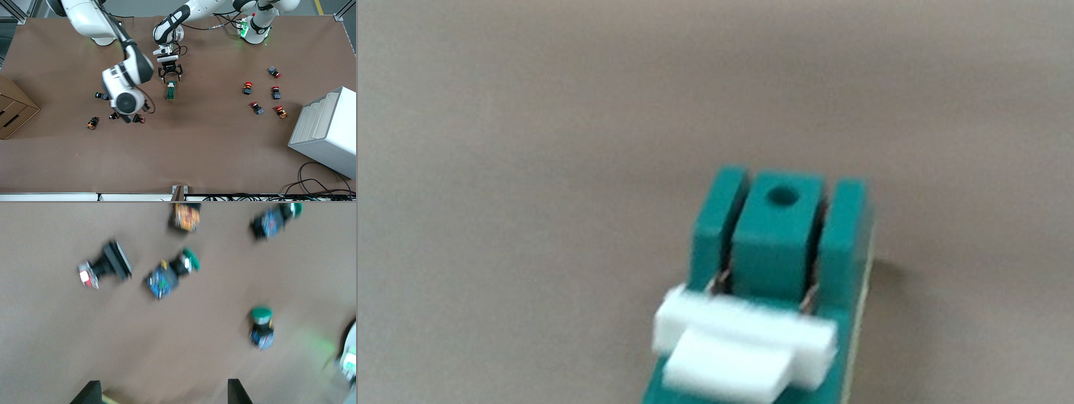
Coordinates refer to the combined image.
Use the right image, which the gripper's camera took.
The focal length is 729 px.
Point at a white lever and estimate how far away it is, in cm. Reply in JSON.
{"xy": [741, 346], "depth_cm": 15.6}
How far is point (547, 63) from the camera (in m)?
0.349
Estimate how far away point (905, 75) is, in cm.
32.2
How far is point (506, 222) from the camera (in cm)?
26.2
